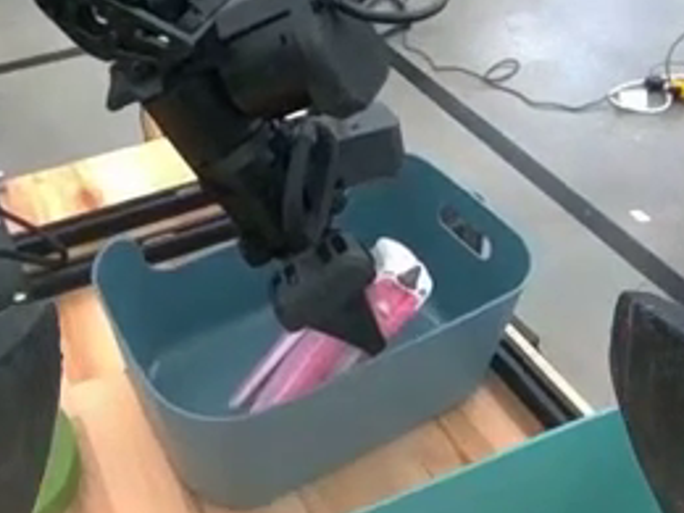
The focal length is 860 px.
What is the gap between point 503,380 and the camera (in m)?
0.66

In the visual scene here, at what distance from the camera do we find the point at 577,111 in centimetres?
254.4

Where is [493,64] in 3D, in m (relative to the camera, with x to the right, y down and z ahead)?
(0.483, -0.622, 2.759)

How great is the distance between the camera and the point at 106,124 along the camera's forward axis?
244.1 centimetres

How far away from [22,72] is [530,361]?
242.7cm

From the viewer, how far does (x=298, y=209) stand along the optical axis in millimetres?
470

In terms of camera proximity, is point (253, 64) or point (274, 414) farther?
point (274, 414)

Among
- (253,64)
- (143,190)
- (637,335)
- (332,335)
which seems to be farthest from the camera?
(143,190)

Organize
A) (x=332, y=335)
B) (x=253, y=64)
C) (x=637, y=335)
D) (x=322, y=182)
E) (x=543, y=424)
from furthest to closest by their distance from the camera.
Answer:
1. (x=543, y=424)
2. (x=332, y=335)
3. (x=322, y=182)
4. (x=253, y=64)
5. (x=637, y=335)

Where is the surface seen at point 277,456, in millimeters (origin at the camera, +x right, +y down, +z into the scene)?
(-41, 121, 532)

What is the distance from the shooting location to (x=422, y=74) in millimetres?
2685

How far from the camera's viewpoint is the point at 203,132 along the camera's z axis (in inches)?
17.75

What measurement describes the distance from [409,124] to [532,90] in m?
0.43

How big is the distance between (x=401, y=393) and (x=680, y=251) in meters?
1.70

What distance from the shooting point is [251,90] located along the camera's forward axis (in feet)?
1.40

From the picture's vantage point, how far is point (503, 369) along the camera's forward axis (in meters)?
0.66

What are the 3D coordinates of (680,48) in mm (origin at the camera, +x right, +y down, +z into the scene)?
(1099, -684, 2839)

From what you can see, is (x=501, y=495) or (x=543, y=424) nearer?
(x=501, y=495)

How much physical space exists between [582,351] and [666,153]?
82.1 centimetres

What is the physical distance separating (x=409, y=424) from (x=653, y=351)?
0.52 m

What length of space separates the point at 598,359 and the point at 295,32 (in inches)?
61.30

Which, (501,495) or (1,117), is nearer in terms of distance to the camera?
(501,495)

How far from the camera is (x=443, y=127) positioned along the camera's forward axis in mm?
2477
